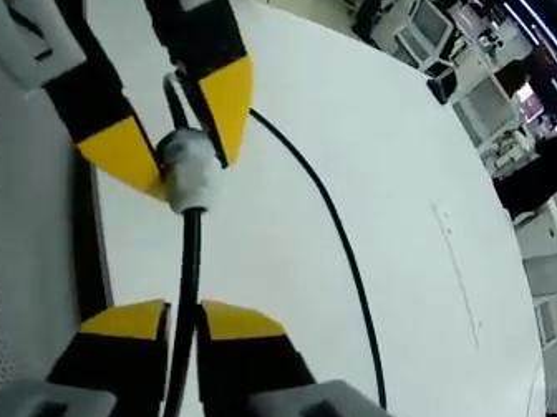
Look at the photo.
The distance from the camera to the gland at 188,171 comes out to 121 millimeters.
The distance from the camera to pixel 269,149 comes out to 407 millimeters.
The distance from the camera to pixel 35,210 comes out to 217 millimeters.
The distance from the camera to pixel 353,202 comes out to 463 millimeters.
